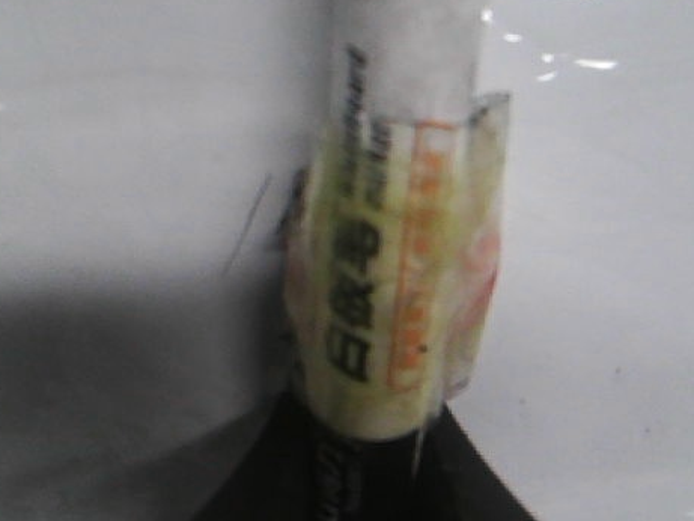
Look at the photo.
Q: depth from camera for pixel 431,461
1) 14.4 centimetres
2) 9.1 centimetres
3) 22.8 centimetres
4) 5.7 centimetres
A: 2
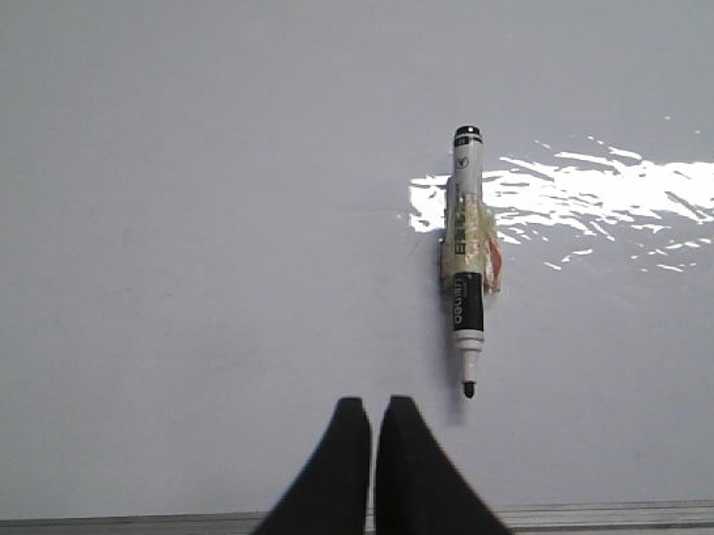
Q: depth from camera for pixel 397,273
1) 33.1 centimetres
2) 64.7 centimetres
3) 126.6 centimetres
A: 1
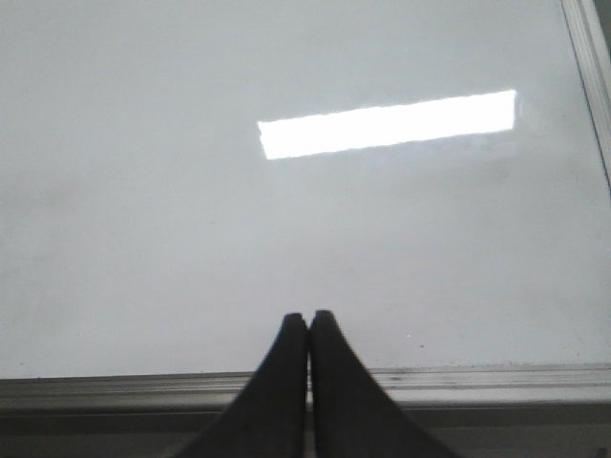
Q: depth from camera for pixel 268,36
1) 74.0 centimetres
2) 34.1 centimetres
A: 2
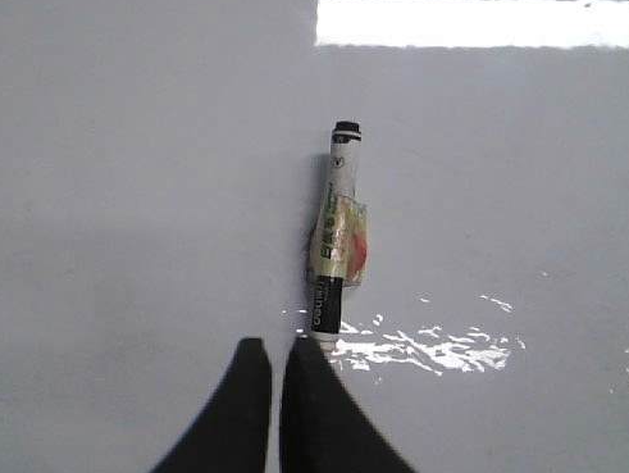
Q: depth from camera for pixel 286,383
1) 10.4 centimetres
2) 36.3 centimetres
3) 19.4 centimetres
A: 1
